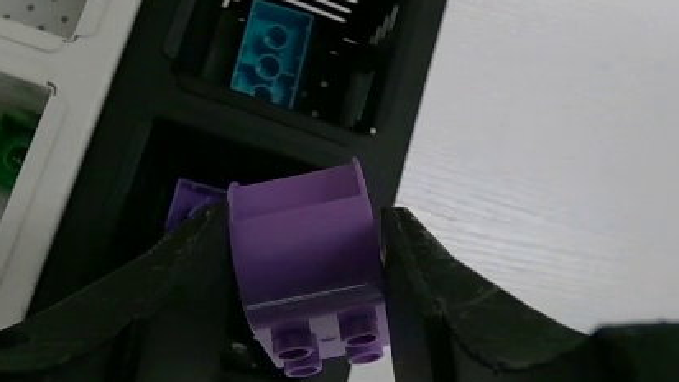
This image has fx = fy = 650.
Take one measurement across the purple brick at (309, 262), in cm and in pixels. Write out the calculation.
Actual span ≈ 4.6 cm
Opposite edges: (292, 176), (328, 359)
Apparent span = √((328 − 292)² + (359 − 176)²) = 187 px
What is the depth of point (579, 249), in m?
0.39
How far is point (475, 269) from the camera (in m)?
0.37
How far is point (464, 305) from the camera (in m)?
0.09
